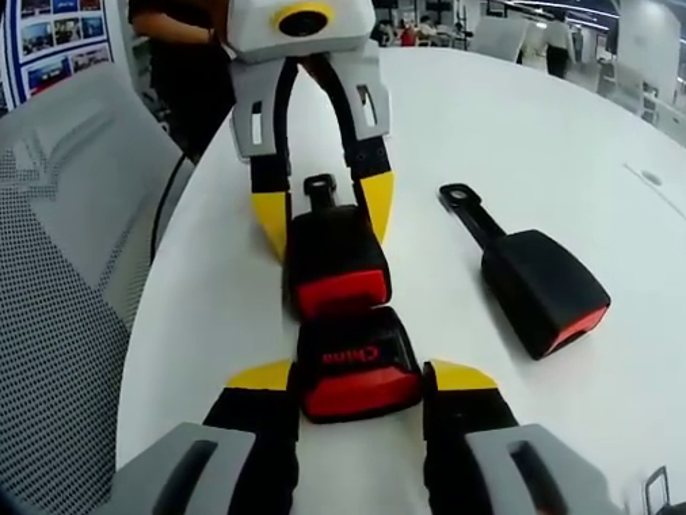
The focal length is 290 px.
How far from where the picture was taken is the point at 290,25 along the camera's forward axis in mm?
102

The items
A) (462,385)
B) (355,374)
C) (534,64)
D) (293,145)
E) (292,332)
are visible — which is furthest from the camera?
(534,64)

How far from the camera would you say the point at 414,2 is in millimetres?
4192

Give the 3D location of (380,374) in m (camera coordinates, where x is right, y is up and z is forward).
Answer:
(0.015, -0.048, 0.109)

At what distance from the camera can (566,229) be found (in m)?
0.188

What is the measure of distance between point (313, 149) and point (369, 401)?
29.1 centimetres

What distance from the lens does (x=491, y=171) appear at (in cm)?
25.8

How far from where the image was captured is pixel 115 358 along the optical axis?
16.1cm

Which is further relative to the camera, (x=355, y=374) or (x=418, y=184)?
(x=418, y=184)

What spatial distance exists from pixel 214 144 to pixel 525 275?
44.6cm

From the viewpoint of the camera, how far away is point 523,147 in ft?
0.975

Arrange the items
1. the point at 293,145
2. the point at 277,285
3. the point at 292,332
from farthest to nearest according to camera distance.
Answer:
the point at 293,145 → the point at 277,285 → the point at 292,332

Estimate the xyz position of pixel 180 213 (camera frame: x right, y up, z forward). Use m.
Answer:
(-0.169, 0.043, 0.262)

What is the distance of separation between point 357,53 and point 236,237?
0.540 feet

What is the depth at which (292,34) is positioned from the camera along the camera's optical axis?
0.108 m

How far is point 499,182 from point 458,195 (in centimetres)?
6.3

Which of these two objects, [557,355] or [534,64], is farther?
[534,64]

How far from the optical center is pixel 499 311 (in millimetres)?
150

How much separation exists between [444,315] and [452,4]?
6.941 m

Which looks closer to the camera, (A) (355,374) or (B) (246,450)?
(B) (246,450)

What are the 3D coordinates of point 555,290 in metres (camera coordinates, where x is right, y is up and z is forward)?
(0.110, -0.019, 0.119)

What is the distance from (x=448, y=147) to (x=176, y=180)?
1.098 ft

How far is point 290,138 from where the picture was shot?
1.187ft
